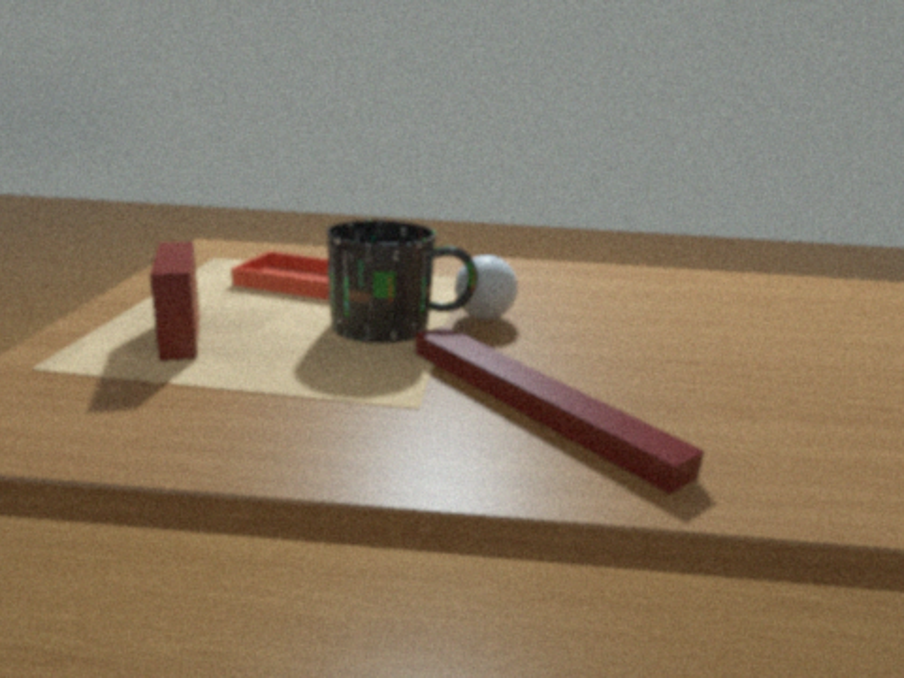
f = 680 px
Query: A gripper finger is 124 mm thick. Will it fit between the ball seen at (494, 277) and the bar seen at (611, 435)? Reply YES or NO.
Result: NO
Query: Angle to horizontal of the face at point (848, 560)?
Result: 90 deg
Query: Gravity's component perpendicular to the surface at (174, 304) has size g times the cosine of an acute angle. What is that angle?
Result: 90 deg
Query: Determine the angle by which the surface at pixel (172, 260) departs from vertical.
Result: 90 deg
